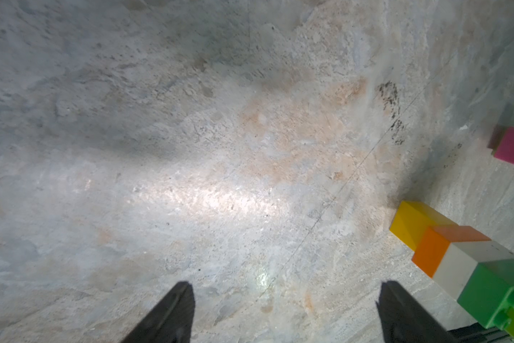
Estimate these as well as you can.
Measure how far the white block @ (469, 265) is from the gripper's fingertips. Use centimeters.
14.3
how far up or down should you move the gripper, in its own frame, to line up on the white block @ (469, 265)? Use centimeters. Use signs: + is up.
-4.9
